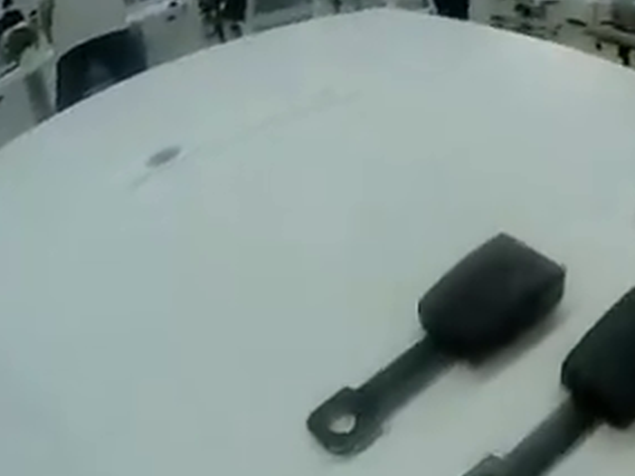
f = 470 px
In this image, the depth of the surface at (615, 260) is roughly 0.268 meters.
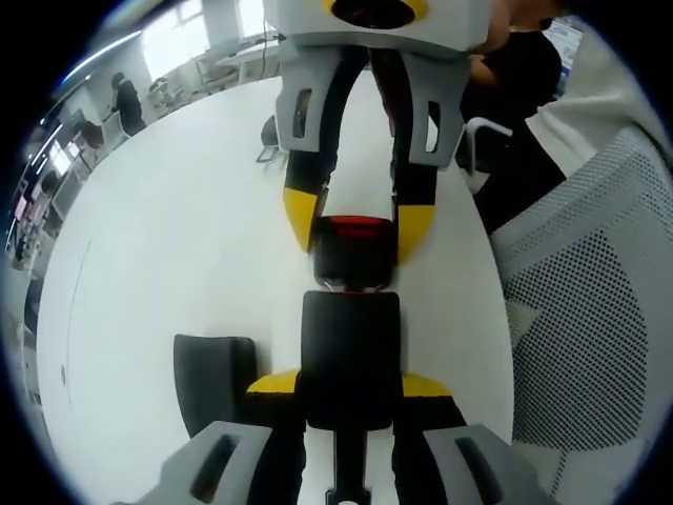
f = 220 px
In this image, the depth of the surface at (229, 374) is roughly 0.097 meters.
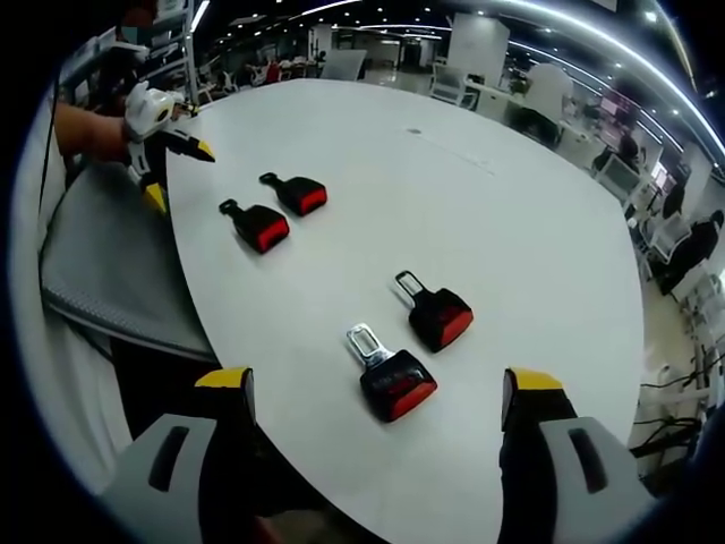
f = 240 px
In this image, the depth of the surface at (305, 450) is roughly 0.154 meters.
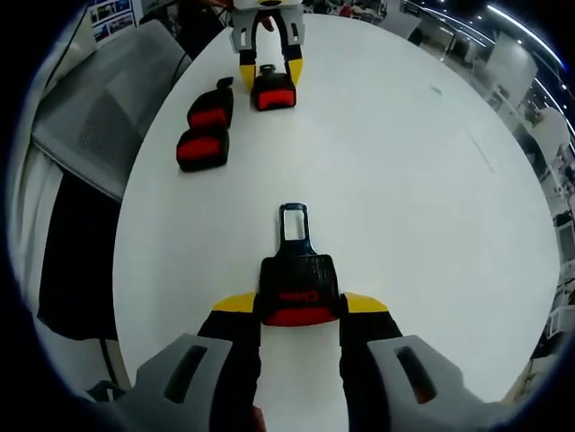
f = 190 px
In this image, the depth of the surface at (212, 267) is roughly 0.136 meters.
